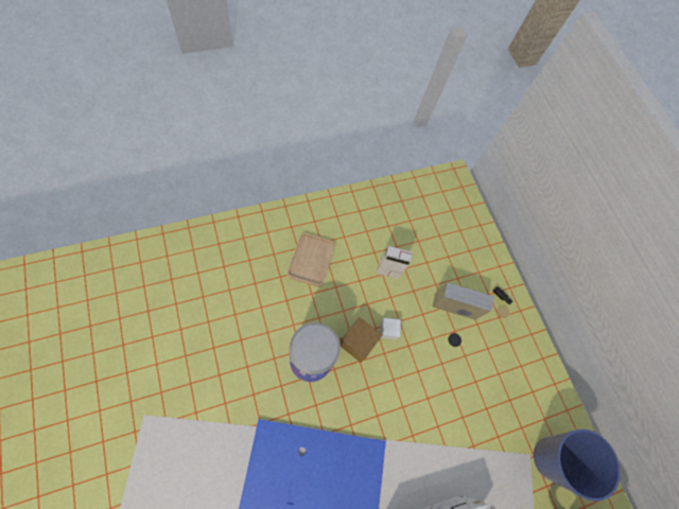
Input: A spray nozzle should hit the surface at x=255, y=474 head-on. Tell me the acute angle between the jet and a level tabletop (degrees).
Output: 90°.
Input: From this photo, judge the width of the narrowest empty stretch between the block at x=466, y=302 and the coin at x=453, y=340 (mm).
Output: 32 millimeters.
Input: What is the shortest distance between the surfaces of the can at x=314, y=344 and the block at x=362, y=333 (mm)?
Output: 16 millimeters.
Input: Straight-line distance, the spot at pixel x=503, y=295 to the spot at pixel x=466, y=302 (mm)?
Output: 106 millimeters.
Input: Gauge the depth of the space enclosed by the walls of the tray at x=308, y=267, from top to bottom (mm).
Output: 8 millimeters.
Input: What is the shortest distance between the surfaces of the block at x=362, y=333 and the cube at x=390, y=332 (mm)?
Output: 6 millimeters.
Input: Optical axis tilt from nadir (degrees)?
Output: 23°.
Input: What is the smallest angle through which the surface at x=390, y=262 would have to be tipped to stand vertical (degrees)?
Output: 0°.
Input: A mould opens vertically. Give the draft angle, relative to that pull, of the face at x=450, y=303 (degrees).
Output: 1°.
